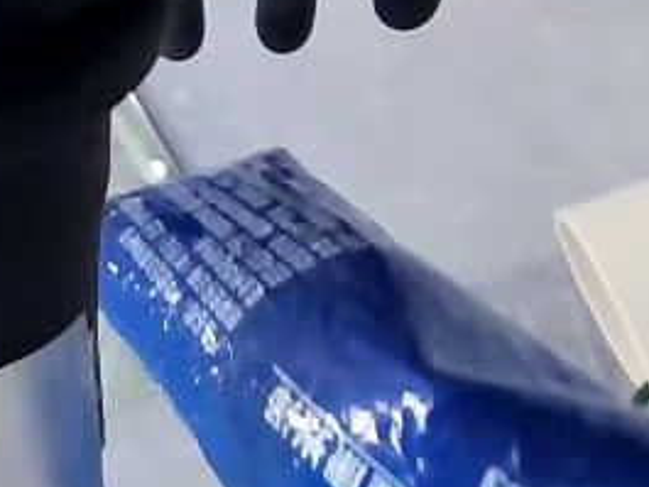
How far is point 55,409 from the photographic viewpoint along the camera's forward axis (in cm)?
6.8

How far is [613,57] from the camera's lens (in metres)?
0.503

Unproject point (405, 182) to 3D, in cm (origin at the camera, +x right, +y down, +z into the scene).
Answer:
(5.4, -4.4, 53.3)

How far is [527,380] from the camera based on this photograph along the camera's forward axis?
0.331 ft

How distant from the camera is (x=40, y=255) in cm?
5.9

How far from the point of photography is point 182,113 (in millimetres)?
491

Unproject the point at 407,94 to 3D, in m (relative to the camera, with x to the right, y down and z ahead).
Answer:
(0.053, -0.099, 0.501)

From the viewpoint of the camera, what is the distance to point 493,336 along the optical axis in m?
0.104

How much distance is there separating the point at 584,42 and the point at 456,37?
7.8 centimetres

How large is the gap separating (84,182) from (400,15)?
13.8cm

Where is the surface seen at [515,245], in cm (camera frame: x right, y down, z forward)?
(13.2, 0.0, 56.7)

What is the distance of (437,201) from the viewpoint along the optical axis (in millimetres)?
542

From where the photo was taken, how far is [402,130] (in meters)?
0.513

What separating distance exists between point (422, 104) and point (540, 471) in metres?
0.430

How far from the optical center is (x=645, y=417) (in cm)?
10.1
